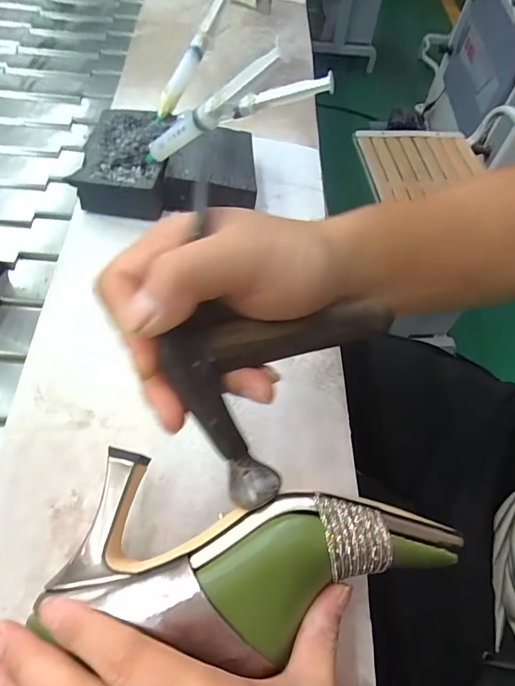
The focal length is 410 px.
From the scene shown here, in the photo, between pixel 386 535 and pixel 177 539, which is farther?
pixel 177 539

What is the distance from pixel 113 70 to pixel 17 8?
268 mm

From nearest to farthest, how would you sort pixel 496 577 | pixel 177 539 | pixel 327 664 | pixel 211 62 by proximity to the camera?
1. pixel 327 664
2. pixel 177 539
3. pixel 496 577
4. pixel 211 62

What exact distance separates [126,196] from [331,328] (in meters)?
0.269

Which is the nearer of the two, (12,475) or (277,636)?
(277,636)

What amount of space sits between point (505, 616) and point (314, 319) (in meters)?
0.295

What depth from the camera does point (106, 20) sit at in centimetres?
81.2

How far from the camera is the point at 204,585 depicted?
7.19 inches

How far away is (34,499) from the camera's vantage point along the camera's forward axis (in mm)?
257

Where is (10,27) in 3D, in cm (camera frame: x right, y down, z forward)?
(-41.2, -51.2, 75.6)

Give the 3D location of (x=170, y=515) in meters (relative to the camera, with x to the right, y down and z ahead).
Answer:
(-0.058, 0.116, 0.260)

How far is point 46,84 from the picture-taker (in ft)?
2.153

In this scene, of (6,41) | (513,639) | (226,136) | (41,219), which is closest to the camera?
(513,639)

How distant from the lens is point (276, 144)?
0.510 m

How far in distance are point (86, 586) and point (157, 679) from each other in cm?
6.0

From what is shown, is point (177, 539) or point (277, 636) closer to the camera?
point (277, 636)

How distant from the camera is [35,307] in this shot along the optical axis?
0.421m

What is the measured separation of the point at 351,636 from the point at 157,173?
402mm

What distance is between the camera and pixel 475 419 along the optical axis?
46.2 cm

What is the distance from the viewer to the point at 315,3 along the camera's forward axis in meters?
2.094

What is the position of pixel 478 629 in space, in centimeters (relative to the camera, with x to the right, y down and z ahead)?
(18.1, 23.7, 31.5)

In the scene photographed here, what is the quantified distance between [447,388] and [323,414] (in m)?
0.262

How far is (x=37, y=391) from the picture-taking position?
30.5 centimetres
